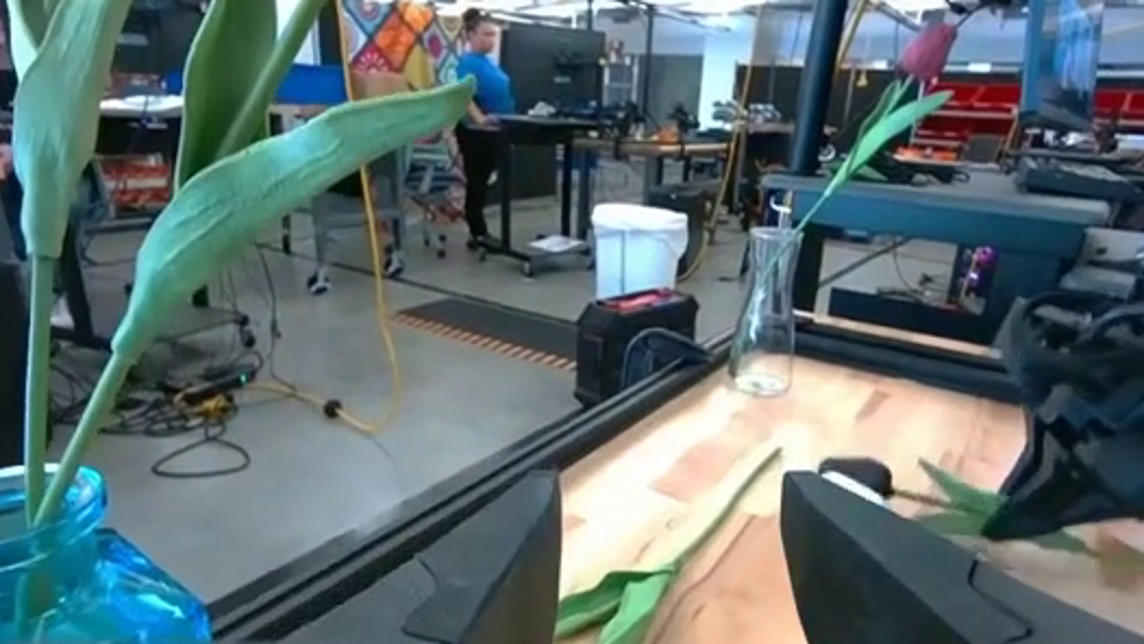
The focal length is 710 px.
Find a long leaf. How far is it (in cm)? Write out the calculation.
Pixel: (235, 40)
Endpoints: (186, 65), (249, 95)
Size in pixels = sqrt((249 - 186)^2 + (95 - 65)^2) = 70 px
True size: about 1.5 cm
Distance = focal length * true size / size in pixels = 710 * 1.5 / 70 = 15.2 cm
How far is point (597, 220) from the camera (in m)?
3.286
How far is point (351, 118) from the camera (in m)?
0.142
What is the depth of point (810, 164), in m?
1.110
